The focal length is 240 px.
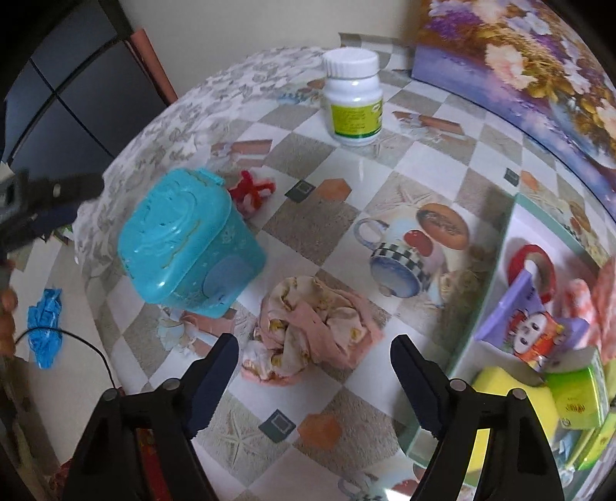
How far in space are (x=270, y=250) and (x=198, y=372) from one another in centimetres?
13.3

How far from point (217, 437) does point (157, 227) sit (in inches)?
6.42

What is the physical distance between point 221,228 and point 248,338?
9.2 cm

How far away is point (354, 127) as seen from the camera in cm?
19.5

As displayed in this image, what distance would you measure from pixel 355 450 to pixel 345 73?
0.949ft

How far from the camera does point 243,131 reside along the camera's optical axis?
267mm

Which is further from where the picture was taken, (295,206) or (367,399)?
(295,206)

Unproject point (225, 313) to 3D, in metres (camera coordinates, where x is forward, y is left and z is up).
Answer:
(0.179, 0.069, -0.033)

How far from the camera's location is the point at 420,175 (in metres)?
0.198

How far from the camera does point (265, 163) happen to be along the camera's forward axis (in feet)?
0.768

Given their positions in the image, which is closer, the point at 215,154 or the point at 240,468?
the point at 240,468

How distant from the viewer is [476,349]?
5.36 inches

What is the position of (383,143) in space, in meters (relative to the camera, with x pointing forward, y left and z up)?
(0.220, -0.076, 0.137)

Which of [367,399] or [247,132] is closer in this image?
[367,399]

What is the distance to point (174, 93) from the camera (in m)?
0.952

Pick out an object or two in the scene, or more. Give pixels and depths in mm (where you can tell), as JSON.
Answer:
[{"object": "crumpled pink floral cloth", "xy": [316, 312], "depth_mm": 148}, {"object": "green tissue pack", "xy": [578, 393]}, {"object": "teal lidded box", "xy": [188, 242], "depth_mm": 108}, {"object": "flower painting", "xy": [520, 58]}, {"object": "red tape ring", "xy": [531, 266]}, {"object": "white pill bottle", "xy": [354, 100], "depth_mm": 165}]

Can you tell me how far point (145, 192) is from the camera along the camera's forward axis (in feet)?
0.881

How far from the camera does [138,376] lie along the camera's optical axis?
173 millimetres
